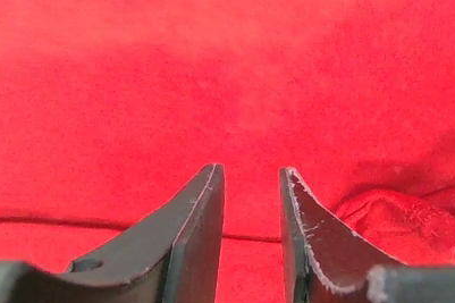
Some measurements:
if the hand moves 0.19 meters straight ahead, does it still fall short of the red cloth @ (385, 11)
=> no
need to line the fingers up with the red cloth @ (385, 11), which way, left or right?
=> Right!
